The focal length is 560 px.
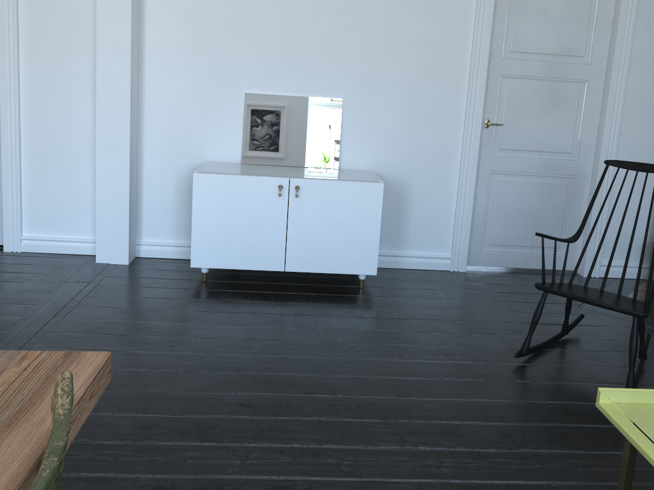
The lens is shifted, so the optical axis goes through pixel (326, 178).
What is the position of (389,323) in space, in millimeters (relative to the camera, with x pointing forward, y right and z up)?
(3208, 359, -832)

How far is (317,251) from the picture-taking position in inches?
143

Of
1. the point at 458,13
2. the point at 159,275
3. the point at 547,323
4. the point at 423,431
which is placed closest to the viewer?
the point at 423,431

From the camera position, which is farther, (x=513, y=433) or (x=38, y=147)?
(x=38, y=147)

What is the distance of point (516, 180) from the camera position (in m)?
4.26

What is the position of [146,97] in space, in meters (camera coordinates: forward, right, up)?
(3.95, -1.27, 0.57)

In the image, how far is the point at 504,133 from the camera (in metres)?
4.20

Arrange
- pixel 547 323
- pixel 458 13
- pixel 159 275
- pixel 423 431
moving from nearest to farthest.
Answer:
pixel 423 431, pixel 547 323, pixel 159 275, pixel 458 13

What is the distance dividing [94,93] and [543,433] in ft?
11.2

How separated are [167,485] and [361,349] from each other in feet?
4.13

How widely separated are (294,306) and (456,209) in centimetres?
152

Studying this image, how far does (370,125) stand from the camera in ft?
13.4

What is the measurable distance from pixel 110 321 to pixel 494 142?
114 inches

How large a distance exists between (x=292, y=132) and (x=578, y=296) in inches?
85.3

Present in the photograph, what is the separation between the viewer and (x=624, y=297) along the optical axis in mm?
2901

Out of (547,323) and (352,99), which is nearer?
(547,323)

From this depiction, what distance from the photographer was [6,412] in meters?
0.94

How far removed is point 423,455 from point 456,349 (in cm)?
96

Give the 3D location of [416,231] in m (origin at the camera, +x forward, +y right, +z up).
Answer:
(4.22, 0.67, -0.40)

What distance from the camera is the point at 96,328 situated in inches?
114

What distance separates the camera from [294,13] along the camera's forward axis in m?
3.93

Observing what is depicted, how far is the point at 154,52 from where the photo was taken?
12.8 feet

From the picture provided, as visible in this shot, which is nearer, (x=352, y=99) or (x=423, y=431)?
(x=423, y=431)
